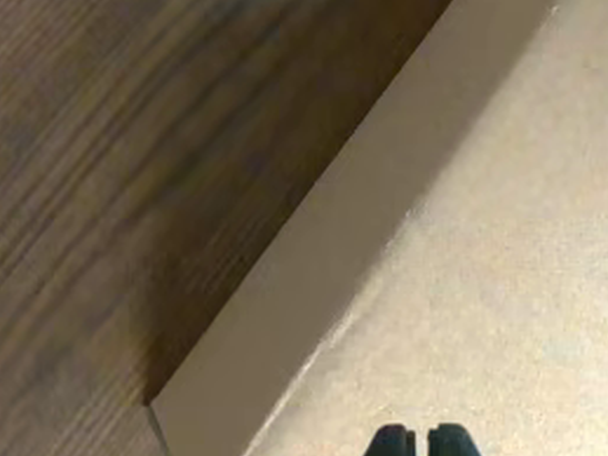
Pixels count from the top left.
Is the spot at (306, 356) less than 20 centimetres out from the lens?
yep
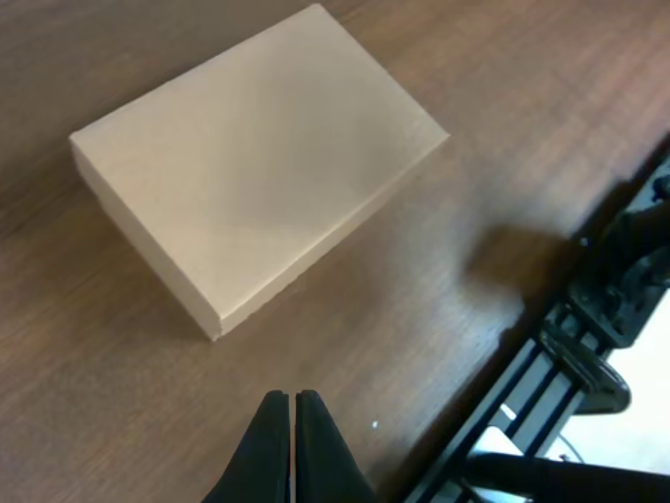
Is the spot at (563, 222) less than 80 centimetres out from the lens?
yep
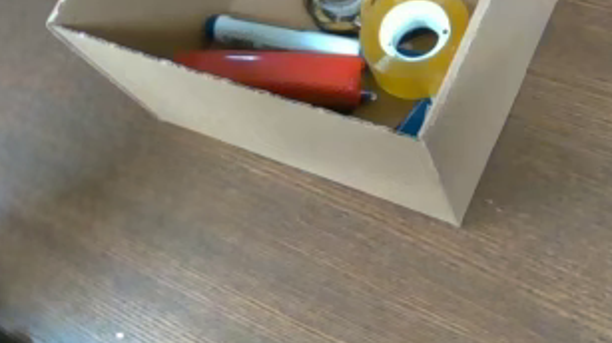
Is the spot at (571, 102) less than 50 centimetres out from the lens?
yep
